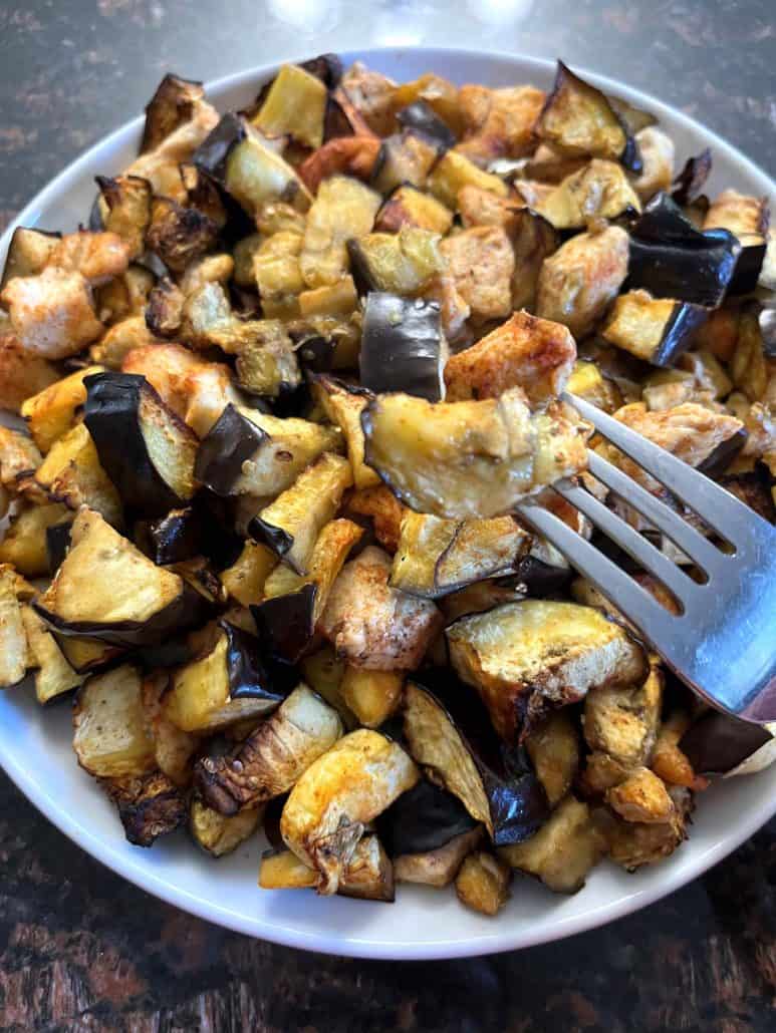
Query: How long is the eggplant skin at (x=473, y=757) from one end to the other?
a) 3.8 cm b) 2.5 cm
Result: a)
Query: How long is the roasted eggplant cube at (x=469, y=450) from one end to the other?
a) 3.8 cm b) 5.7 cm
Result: a)
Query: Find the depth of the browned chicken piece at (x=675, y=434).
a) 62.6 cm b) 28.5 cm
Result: b)
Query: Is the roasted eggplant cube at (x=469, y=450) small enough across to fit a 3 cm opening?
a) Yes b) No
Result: a)
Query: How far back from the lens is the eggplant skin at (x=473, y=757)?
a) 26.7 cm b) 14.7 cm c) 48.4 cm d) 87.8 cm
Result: a)
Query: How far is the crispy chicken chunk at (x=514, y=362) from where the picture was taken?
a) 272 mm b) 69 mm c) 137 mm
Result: a)
